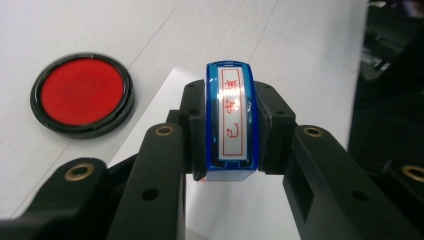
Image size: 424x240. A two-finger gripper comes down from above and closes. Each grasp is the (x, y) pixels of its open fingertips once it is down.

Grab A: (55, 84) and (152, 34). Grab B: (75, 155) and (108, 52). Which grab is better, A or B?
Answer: B

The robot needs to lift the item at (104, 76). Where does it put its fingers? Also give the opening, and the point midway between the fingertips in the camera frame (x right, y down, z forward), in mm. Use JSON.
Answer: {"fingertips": [[26, 131], [139, 69]], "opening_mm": 90, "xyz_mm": [-94, -17, 165]}

